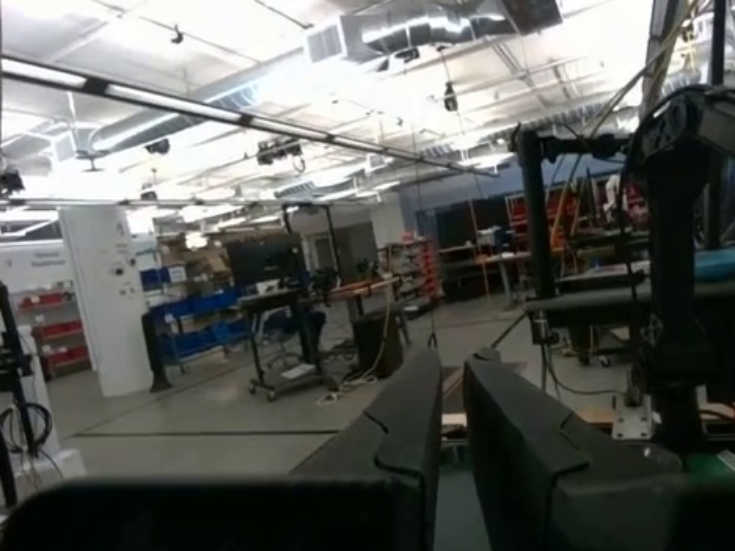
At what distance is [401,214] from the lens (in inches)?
250.76

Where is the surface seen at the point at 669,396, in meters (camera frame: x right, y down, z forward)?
(0.418, 0.167, 0.668)

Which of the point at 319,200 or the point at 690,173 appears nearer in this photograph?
the point at 690,173

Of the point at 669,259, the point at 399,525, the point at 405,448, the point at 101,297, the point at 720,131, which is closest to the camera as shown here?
the point at 399,525

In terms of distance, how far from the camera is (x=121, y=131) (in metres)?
5.345

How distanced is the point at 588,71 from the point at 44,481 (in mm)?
6232

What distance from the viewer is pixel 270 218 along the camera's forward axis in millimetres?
6501

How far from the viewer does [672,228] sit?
0.565 metres

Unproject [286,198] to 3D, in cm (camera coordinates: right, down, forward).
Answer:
(-99.8, -96.1, 647.8)

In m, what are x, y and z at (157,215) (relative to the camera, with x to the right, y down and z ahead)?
(-2.510, -0.716, 6.317)

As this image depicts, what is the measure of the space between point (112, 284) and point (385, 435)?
632.1 cm

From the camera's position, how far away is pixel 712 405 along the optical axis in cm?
79.3

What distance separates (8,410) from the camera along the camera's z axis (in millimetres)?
3080

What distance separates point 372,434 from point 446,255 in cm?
627.9

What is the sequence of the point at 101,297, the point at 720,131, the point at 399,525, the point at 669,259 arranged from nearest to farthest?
the point at 399,525 < the point at 720,131 < the point at 669,259 < the point at 101,297

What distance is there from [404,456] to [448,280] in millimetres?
6317

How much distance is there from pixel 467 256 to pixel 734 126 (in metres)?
5.947

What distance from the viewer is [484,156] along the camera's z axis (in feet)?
20.382

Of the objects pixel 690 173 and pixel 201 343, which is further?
pixel 201 343

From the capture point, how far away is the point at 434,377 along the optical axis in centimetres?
8.6

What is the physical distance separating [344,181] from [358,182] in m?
0.182

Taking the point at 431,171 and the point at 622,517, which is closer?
the point at 622,517

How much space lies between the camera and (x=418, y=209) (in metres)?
6.295
